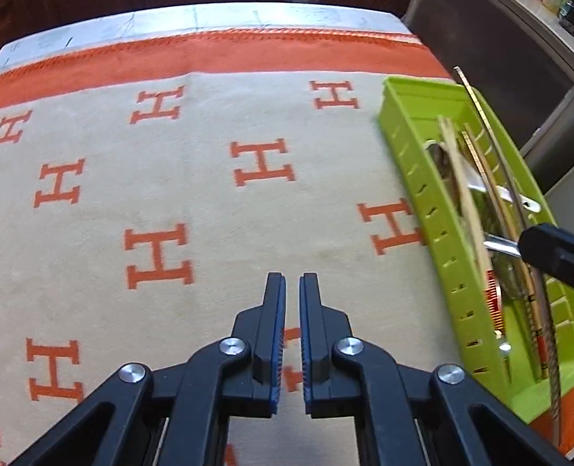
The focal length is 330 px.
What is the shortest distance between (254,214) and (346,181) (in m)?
0.08

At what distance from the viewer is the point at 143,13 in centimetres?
35.8

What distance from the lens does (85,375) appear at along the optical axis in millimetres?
167

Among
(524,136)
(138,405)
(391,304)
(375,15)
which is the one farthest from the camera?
(524,136)

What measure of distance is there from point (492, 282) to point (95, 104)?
0.39m

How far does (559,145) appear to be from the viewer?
1.544ft

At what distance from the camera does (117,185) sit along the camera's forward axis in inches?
9.06

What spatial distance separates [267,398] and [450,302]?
18.7 cm

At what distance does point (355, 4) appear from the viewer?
0.78 metres

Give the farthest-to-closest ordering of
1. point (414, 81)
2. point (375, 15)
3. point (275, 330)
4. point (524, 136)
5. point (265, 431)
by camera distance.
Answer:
point (524, 136) > point (375, 15) > point (414, 81) > point (265, 431) > point (275, 330)

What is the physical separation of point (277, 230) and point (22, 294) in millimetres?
202

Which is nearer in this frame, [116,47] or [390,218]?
[390,218]

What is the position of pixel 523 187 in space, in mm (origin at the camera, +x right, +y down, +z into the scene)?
(216, -34, 239)

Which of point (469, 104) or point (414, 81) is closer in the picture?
point (414, 81)

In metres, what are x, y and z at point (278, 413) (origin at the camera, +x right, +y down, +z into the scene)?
(-0.005, 0.110, 0.176)

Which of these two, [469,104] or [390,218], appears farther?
[469,104]

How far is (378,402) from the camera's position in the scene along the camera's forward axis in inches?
2.56

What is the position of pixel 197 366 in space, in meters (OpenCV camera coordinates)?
(-0.023, 0.035, 0.077)

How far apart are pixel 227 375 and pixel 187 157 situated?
207 millimetres

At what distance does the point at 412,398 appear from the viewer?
70mm

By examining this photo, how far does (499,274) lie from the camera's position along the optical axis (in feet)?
0.73

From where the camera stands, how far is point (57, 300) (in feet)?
0.60

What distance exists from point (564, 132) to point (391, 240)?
538 mm
